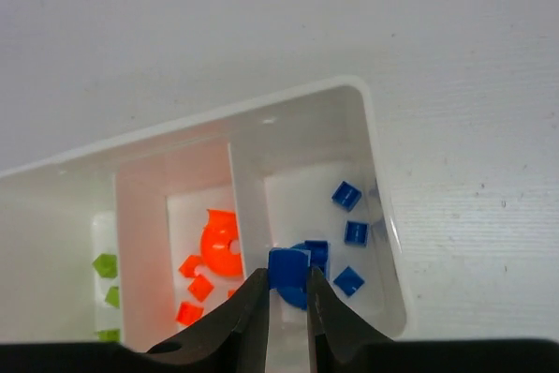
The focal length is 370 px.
Q: After mirroring the image horizontally, which of the two has the larger x coordinate, the small lime green lego seen at (105,264) or the blue lego seen at (346,196)?
a) the blue lego
b) the small lime green lego
A: b) the small lime green lego
Q: To hide the small lime green lego seen at (105,264), which half of the photo should you cover, the right or left?
a) left
b) right
A: a) left
